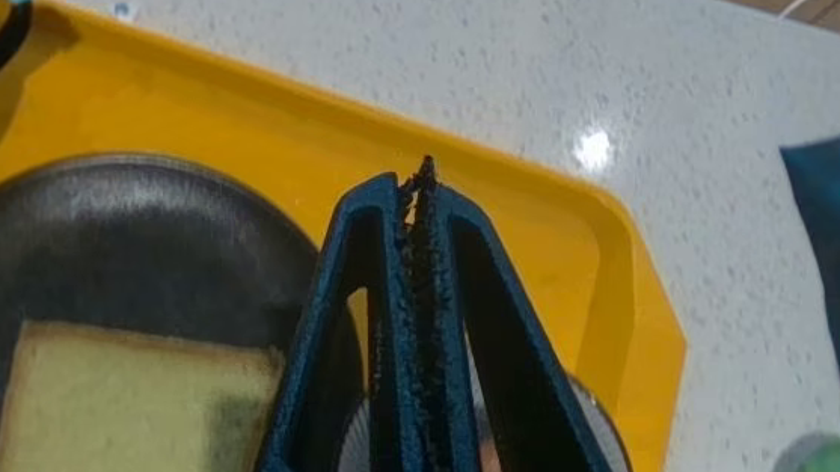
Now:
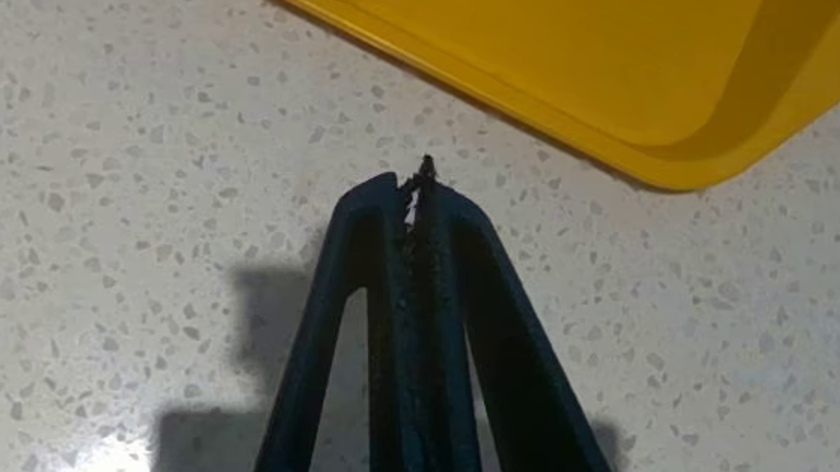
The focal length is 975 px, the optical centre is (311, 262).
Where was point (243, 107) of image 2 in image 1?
out of view
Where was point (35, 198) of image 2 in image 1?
out of view
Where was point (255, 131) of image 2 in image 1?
out of view
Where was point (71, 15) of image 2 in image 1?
out of view
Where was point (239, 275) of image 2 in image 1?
out of view
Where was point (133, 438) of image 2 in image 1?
out of view
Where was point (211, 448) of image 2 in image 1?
out of view
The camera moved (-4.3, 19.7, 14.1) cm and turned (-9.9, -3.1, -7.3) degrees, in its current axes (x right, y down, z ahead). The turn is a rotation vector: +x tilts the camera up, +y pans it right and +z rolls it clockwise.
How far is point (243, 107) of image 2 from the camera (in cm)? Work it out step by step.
Same point in image 1: out of view, so can't triangulate
Estimated depth ~ 26.2 cm
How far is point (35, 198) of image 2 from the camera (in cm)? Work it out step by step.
Same point in image 1: out of view, so can't triangulate
Estimated depth ~ 25.4 cm
